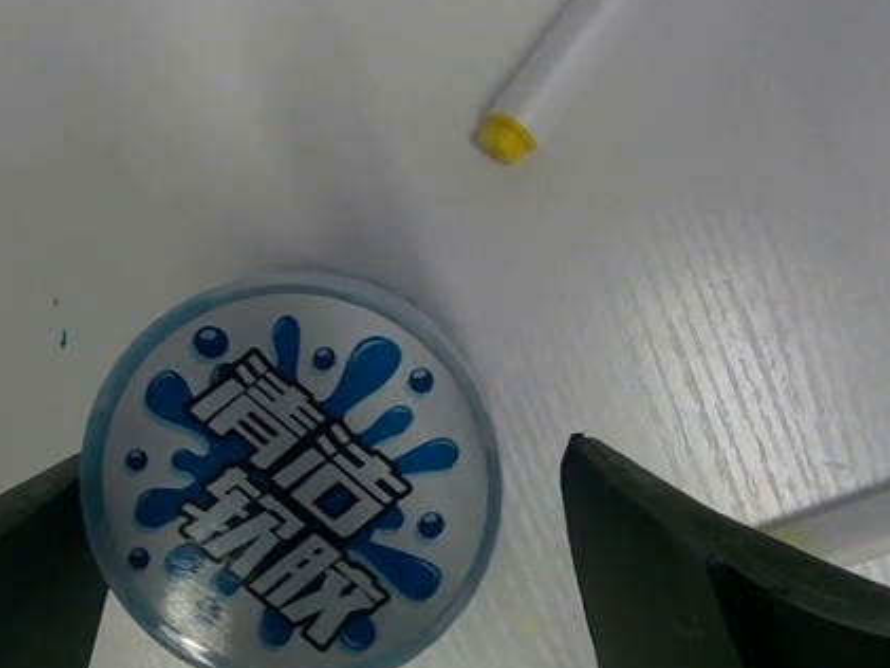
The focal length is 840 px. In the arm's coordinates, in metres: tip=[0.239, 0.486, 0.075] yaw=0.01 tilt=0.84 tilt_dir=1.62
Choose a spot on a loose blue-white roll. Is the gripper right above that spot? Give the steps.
Loose blue-white roll: pixel (290, 480)
Spot straight below the gripper: (342, 458)
Gap right in the image ≈ -0.004 m
Gap up in the image ≈ 0.001 m
Image right, in the arm's axes = (cos(yaw), sin(yaw)) = (cos(0.01), sin(0.01)) = (1.000, 0.010)
Image up, in the arm's axes = (-sin(yaw), cos(yaw)) = (-0.010, 1.000)
Move = gap right × image right + gap up × image up = -0.004 × (1.000, 0.010) + 0.001 × (-0.010, 1.000) = (-0.004, 0.001) m
New position = tip + move = (0.239, 0.486) + (-0.004, 0.001) = (0.235, 0.487) m
Distance to move = √((-0.004)² + 0.001²) = 0.004 m
Lined up (within 0.02 m)? 0.004 < 0.02, so yes
